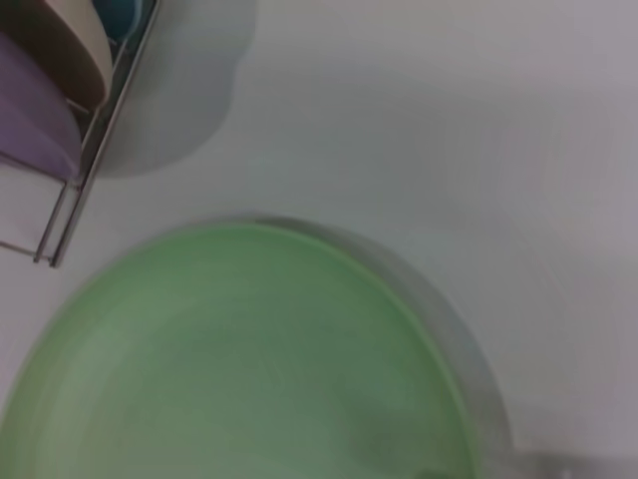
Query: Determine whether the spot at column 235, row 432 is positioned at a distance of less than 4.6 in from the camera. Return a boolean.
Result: False
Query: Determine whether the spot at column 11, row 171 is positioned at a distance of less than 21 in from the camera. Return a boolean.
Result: True
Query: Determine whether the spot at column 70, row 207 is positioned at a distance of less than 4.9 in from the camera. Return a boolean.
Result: False
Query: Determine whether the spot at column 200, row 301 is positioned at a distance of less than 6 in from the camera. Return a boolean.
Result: False
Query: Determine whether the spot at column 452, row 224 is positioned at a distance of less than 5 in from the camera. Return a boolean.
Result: False
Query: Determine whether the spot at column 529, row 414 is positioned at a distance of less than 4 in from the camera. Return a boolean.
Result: False
